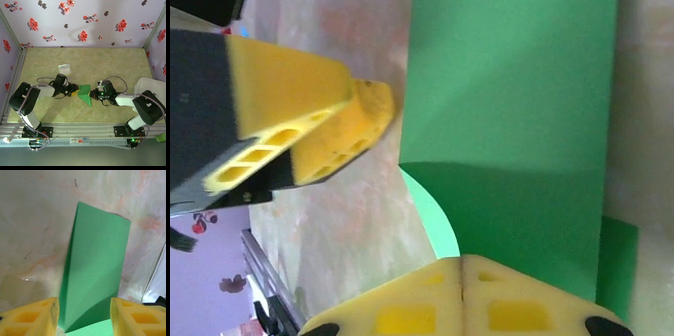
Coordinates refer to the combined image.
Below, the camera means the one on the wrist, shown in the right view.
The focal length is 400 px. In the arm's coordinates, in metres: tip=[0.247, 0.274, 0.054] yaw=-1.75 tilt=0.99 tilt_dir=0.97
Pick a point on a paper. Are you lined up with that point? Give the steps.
Paper: at (523, 77)
Spot straight below the gripper: (566, 237)
Gap right in the image: about -0.017 m
Gap up in the image: about 0.046 m
Image right, in the arm's axes = (cos(yaw), sin(yaw)) = (cos(-1.75), sin(-1.75)) = (-0.178, -0.984)
Image up, in the arm's axes = (-sin(yaw), cos(yaw)) = (0.984, -0.178)
Move = gap right * image right + gap up * image up = -0.017 * (-0.178, -0.984) + 0.046 * (0.984, -0.178) = (0.048, 0.009) m
Target = tip + move = (0.247, 0.274) + (0.048, 0.009) = (0.295, 0.283) m
Length of the move = sqrt(0.048^2 + 0.009^2) = 0.049 m
Lined up (within 0.02 m)? 0.049 >= 0.02, so no
